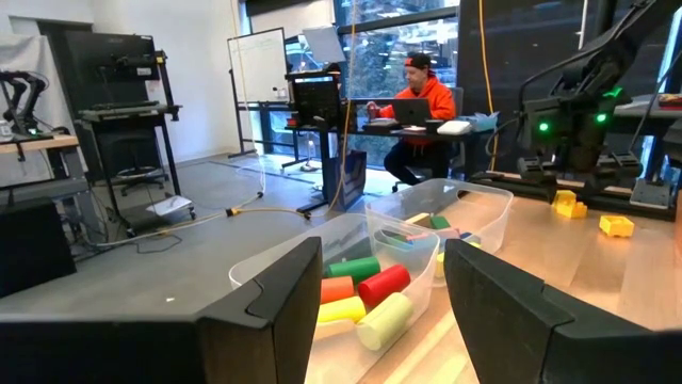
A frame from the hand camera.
<question>Is it point column 400, row 297 or point column 184, row 207 that's farther from the camera?</question>
<answer>That's point column 184, row 207.</answer>
<question>depth of point column 425, row 76
Report lengths in meters.</question>
<answer>2.4 m.</answer>
<question>Which is the far one, point column 456, row 312 or point column 554, row 22?</question>
<answer>Point column 554, row 22 lies farther out.</answer>
<question>Is point column 155, row 20 set back farther from the camera than point column 295, row 227? Return a boolean.</question>
<answer>true</answer>
<question>How far would I have to move to get from point column 425, row 76 to point column 554, row 22 in a straight line, in meters?</question>
<answer>Approximately 1.1 m.</answer>
